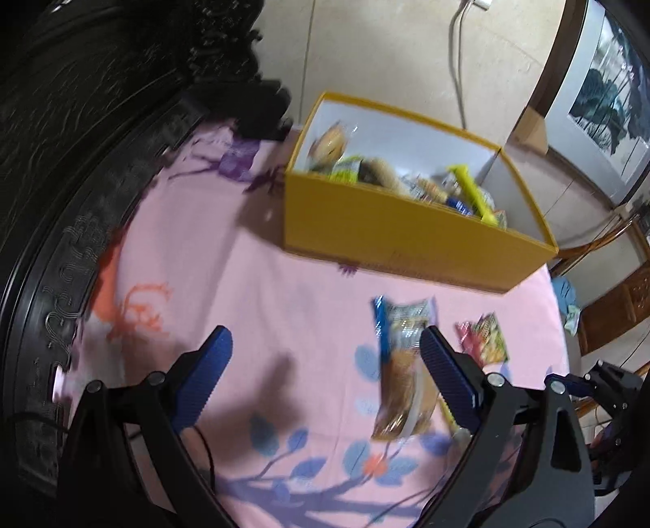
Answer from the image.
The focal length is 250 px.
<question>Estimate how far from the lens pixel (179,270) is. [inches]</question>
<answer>~10.3 in</answer>
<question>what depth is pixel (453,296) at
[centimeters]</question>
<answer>~29.4 cm</answer>
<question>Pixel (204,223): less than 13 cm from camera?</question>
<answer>Nope</answer>
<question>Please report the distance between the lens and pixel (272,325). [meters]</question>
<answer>~0.246 m</answer>
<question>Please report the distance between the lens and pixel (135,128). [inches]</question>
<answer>~9.4 in</answer>
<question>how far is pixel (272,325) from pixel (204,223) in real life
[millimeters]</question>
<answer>~167 mm</answer>
